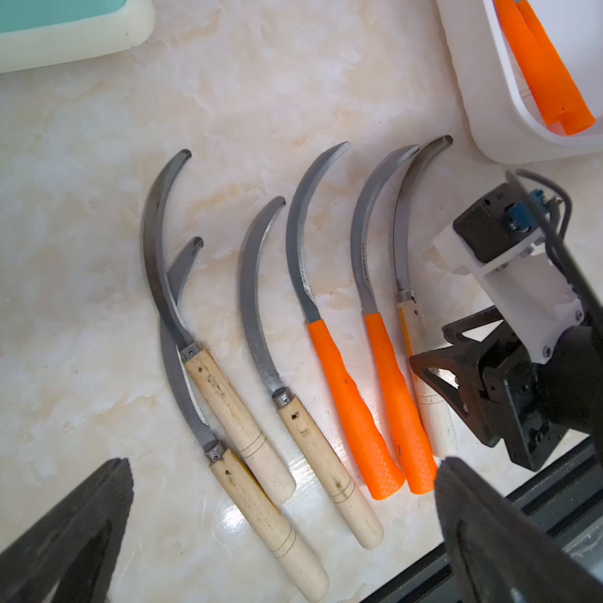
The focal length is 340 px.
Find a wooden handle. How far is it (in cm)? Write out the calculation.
Location: (250, 442)
Edges: (194, 356), (287, 499)
Apparent size = sqrt((287 - 194)**2 + (499 - 356)**2) = 171 px
Physical size ~ 12.4 cm
Depth = focal length * physical size / apparent size = 340 * 12.4 / 171 = 24.7 cm
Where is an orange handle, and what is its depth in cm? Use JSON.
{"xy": [384, 478], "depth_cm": 27.3}
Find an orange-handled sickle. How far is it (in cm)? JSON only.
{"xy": [411, 440], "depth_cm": 28.5}
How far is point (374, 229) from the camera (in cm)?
31.8
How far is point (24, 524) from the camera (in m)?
0.246
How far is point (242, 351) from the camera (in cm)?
28.5
